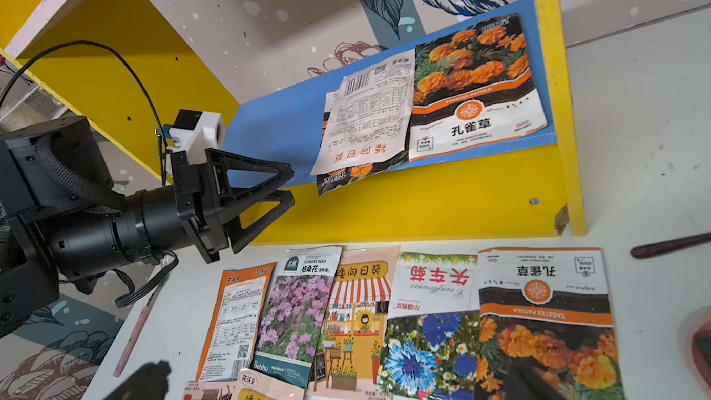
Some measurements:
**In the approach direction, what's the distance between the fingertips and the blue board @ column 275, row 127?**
That'd be 17.1 inches.

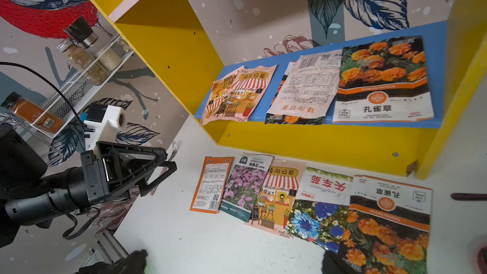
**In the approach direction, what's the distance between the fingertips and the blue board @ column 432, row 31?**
That'd be 11.0 inches.

